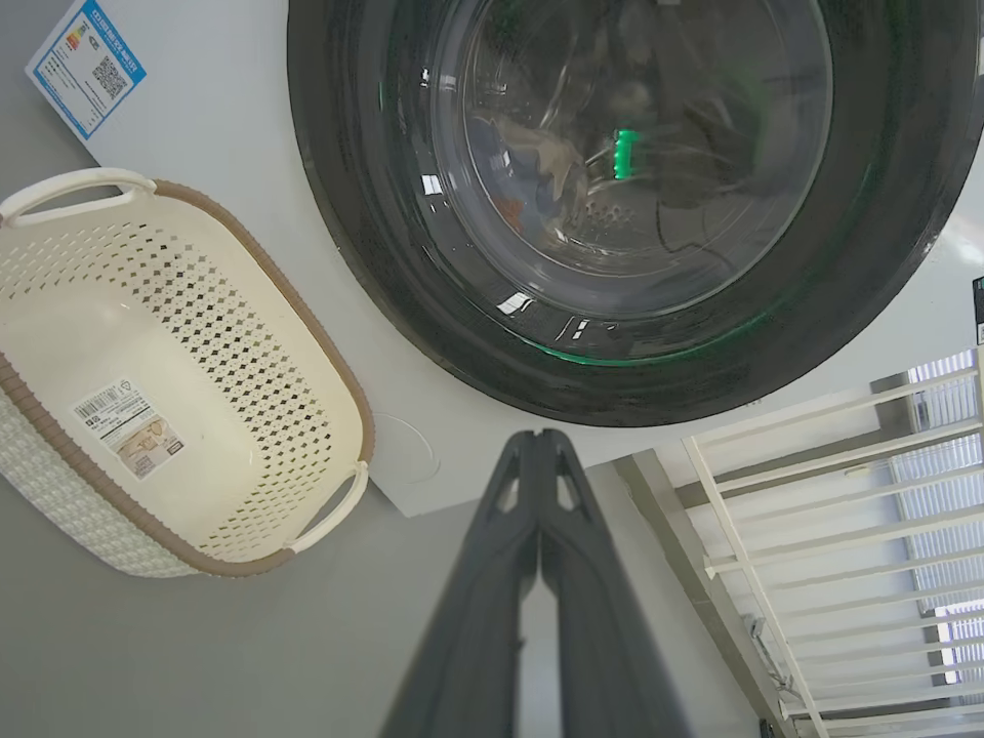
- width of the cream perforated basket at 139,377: 27.6 centimetres
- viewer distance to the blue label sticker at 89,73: 39.3 centimetres
